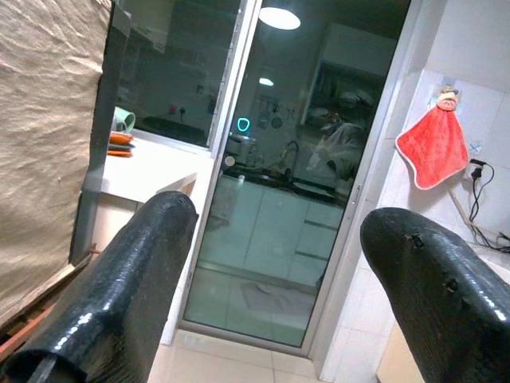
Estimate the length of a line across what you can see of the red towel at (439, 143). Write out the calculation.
Real size ≈ 21.2 cm
Opposite edges: (423, 116), (457, 172)
Size in pixels = √((457 − 423)² + (172 − 116)²) = 66 px
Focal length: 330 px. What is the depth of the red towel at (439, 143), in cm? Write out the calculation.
Distance from the camera = focal length × real size ÷ size in pixels = 330 × 21.2 ÷ 66 = 106.0 cm
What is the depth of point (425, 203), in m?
1.123
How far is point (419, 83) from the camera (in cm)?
108.3
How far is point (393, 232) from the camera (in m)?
0.086
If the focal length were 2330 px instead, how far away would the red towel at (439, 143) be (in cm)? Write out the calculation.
Distance from the camera = focal length × real size ÷ size in pixels = 2330 × 21.2 ÷ 66 = 748.4 cm
